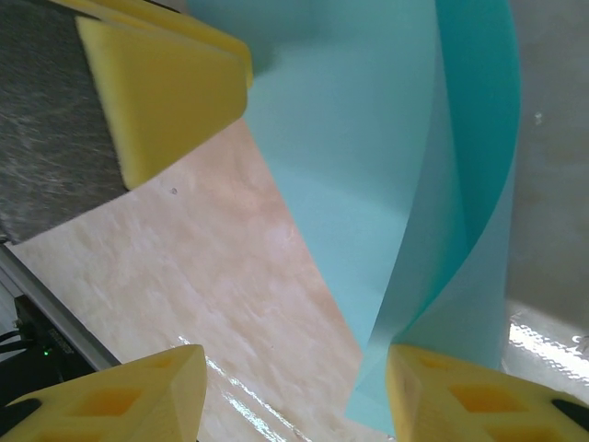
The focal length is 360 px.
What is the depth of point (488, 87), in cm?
9.5
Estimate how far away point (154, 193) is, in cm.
20.0
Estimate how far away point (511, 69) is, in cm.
9.0
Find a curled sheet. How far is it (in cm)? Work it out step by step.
Position in the image: (383, 110)
Edges: (293, 215), (516, 129)
Size in the image = sqrt((516 - 293)^2 + (215 - 129)^2) = 239 px
Physical size ≈ 8.0 cm
Depth = focal length * physical size / size in the image = 360 * 8.0 / 239 = 12.1 cm
